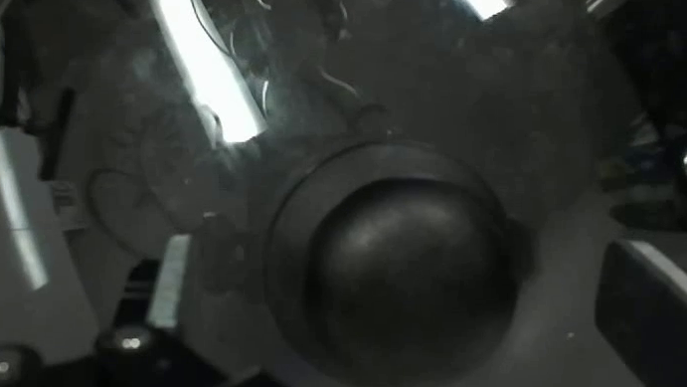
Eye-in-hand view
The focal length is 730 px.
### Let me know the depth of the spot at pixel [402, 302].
14.9 centimeters

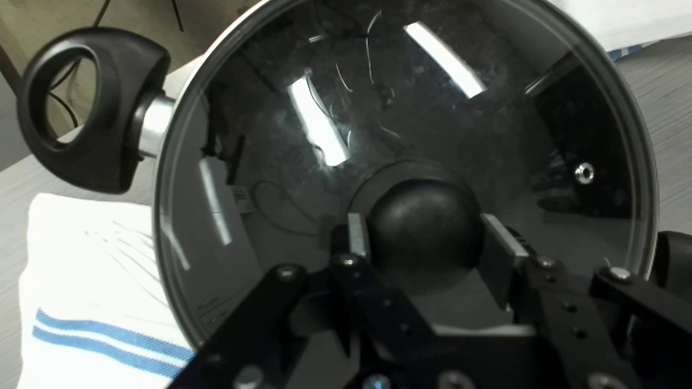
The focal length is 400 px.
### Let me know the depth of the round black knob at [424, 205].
14.6 centimeters

